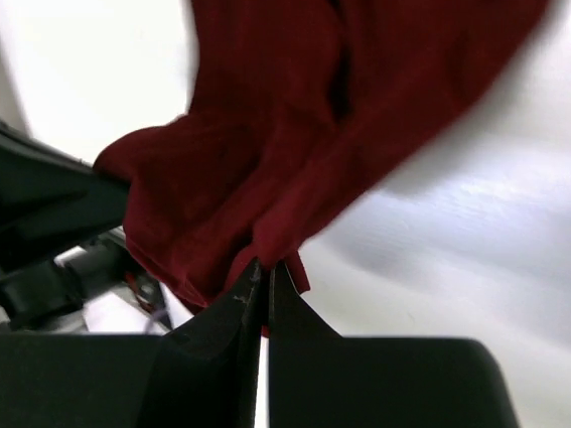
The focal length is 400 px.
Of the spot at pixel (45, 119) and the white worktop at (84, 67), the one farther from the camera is the spot at pixel (45, 119).
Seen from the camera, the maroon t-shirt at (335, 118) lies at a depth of 19 cm.
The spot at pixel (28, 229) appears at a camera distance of 20 cm.
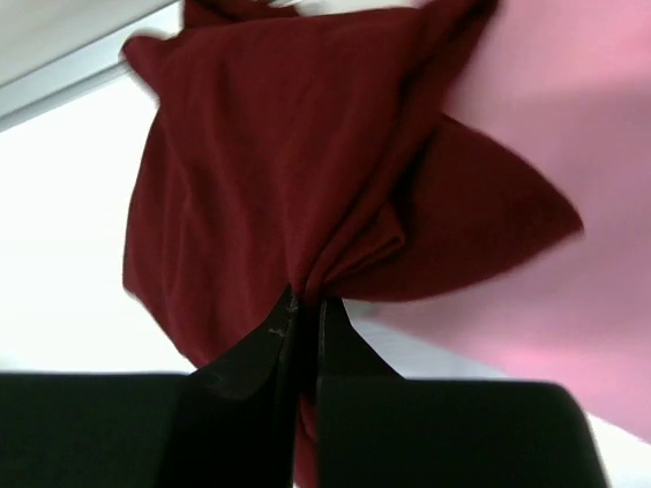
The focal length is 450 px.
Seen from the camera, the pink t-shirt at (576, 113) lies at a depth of 20 cm.
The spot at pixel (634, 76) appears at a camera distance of 19 cm.
